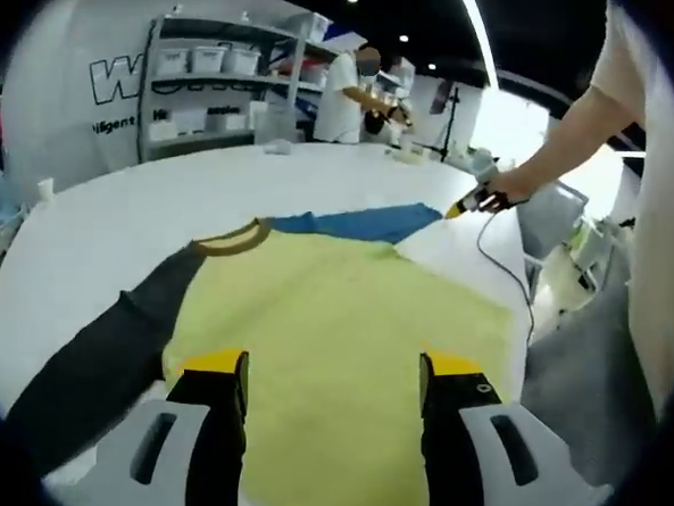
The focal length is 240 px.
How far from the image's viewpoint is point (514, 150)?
12.630 ft

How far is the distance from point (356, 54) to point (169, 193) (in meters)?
1.507

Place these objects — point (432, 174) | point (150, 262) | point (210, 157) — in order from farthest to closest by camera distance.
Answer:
point (432, 174)
point (210, 157)
point (150, 262)

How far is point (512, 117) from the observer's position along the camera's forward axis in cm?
361.2

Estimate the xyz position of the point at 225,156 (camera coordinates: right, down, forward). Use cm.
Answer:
(-43.2, -37.3, 81.3)

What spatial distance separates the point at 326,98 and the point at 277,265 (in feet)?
4.670

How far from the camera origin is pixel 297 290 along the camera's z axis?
0.277 m

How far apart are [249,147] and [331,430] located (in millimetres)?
1149

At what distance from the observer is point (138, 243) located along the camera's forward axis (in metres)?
0.288

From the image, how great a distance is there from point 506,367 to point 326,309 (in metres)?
0.231

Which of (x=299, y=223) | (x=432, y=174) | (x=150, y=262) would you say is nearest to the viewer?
(x=150, y=262)

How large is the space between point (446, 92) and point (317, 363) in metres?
2.238

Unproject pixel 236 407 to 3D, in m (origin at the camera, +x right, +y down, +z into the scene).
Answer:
(-0.037, 0.058, 0.071)

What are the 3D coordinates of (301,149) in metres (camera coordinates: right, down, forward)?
(-0.170, -0.501, 1.089)

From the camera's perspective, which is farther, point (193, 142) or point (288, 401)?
point (193, 142)

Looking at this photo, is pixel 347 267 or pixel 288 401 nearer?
pixel 288 401

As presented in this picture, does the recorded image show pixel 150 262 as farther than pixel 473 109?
No

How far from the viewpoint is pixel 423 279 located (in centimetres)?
33.8

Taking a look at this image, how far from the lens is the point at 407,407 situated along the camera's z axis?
17.3 cm

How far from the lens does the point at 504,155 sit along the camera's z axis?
13.235 feet

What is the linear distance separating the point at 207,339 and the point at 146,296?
105 mm

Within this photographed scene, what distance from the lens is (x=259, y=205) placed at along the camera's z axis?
1.522 feet

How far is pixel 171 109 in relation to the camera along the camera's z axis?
5.505ft
